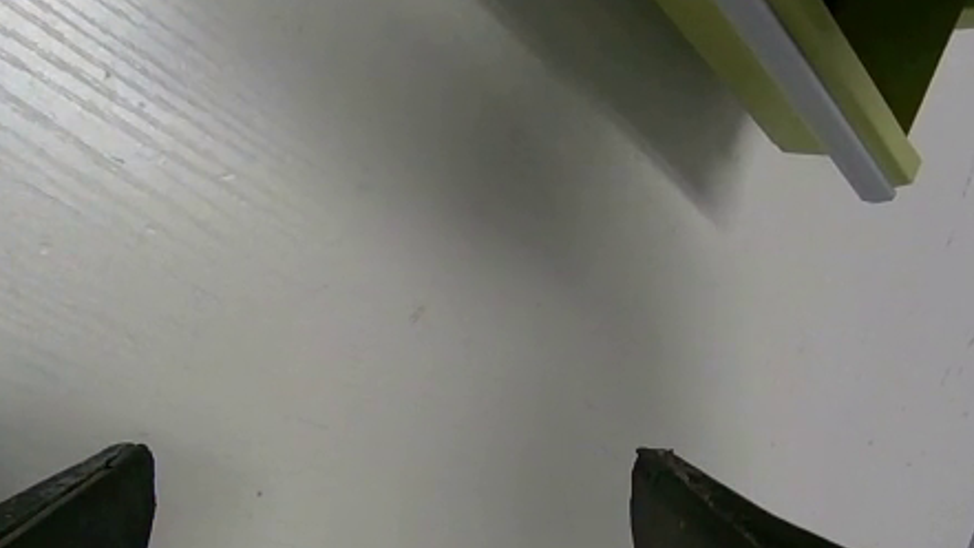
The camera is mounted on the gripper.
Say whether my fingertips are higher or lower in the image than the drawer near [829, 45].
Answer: lower
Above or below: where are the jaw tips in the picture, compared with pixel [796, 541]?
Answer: above
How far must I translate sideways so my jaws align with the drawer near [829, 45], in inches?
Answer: 5.2 right
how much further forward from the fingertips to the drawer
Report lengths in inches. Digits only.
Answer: 6.7
